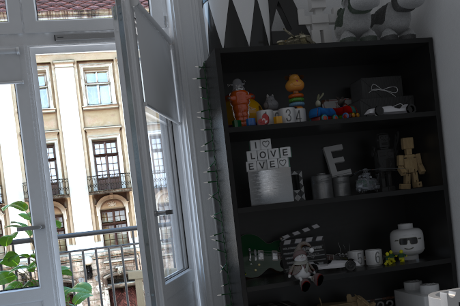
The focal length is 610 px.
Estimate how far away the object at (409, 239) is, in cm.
261.3
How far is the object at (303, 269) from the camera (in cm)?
233.8
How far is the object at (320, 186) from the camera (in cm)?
263.8
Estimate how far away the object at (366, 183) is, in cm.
255.9
